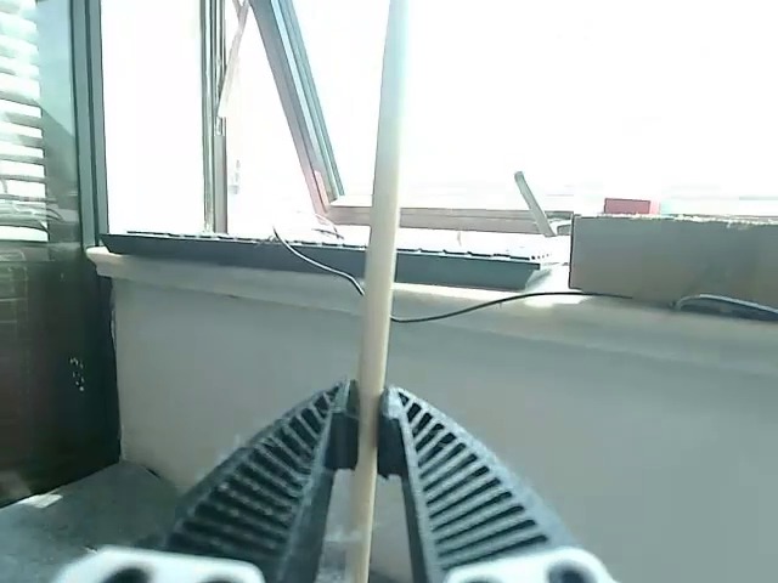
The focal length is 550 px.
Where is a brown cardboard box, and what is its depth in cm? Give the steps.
Location: (644, 258)
Edges: (673, 300), (676, 217)
Apparent span = √((676 - 673)² + (300 - 217)²) = 83 px
Physical span ≈ 5.1 cm
Distance = focal length × physical span / apparent span = 550 × 5.1 / 83 = 33.8 cm
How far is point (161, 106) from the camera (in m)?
0.704
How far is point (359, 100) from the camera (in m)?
0.877
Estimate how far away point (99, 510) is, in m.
0.601
